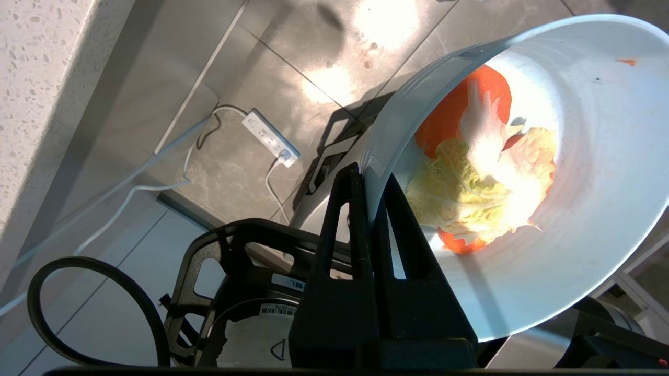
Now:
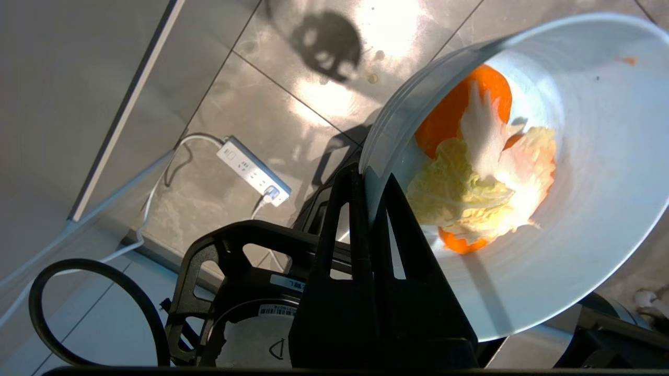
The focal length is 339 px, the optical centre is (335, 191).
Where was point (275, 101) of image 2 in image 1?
[290, 80]
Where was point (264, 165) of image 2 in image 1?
[279, 133]
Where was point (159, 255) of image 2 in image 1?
[188, 209]
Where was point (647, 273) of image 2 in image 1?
hidden
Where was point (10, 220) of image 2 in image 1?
[140, 140]
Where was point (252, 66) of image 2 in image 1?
[273, 51]
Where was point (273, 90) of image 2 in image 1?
[288, 71]
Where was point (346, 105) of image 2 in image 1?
[347, 86]
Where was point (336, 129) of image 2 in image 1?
[338, 105]
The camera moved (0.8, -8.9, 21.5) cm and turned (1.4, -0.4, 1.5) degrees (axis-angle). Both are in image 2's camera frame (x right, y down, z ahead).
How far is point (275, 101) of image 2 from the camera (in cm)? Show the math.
In image 1: (290, 80)
Lens distortion: small
Without the rotation = (290, 80) rotated by (-1.4, 0.4, -1.5) degrees = (290, 90)
Disparity in x = 290 - 275 = 15 px
Pixels from centre = 290 - 335 = -45 px
Depth = (focal length · move right - pixels from centre · move ahead) / disparity = (339 · 0.8 - (-45) · 21.5) / 15 = (271.2 - (-967.5)) / 15 = 1238.7 / 15 = 82.6 cm
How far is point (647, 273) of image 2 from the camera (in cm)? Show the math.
In image 1: hidden, so can't triangulate
Depth by eye ≈ 105.2 cm
